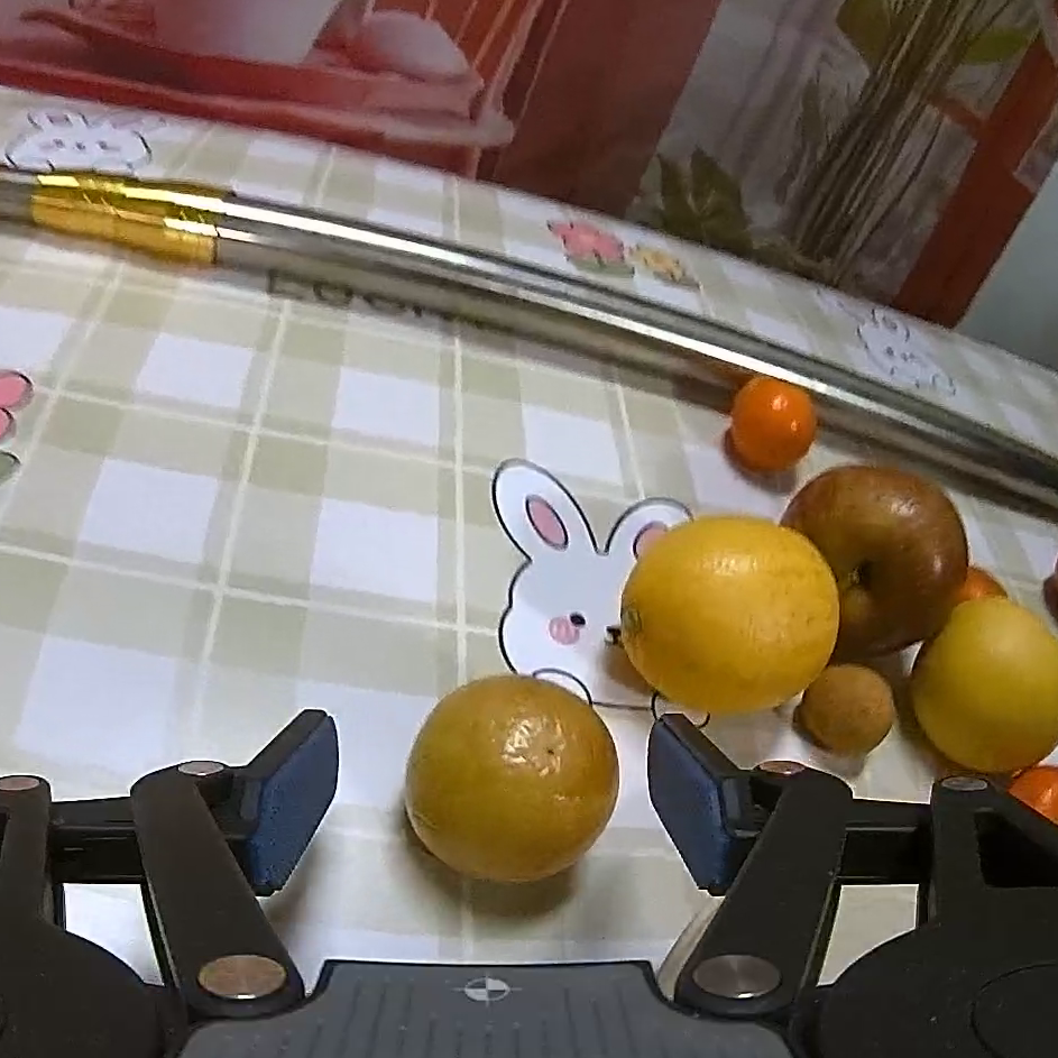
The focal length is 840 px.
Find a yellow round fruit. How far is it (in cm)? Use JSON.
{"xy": [730, 606], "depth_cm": 20.1}
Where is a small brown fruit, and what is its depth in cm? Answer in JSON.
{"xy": [849, 713], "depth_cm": 22.5}
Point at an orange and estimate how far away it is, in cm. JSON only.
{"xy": [774, 414], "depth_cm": 30.3}
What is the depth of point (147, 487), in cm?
22.4
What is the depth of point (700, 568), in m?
0.20
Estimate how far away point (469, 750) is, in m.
0.16
